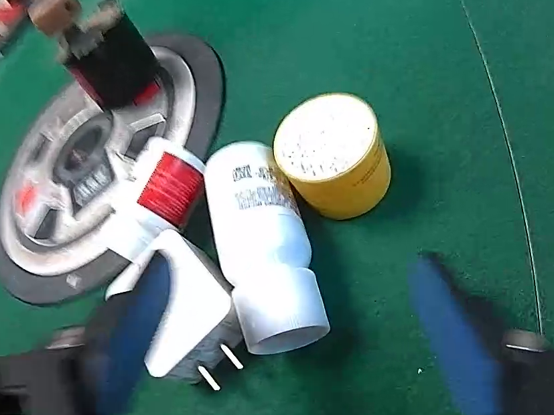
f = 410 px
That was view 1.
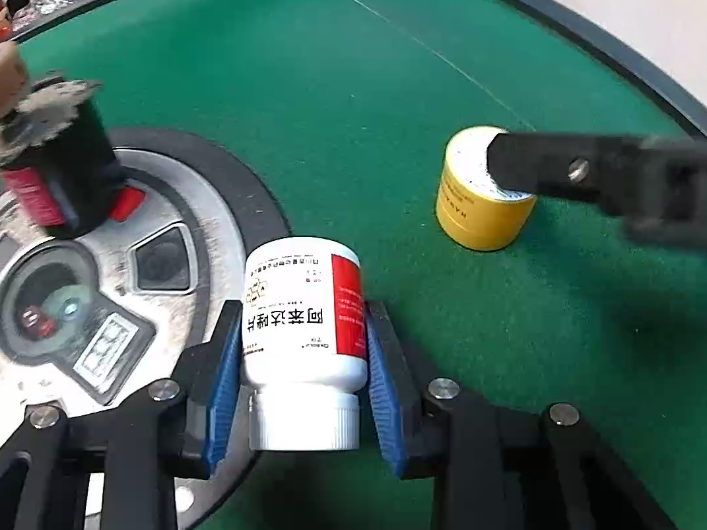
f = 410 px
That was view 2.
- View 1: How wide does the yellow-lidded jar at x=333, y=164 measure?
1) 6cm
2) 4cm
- 2) 4cm
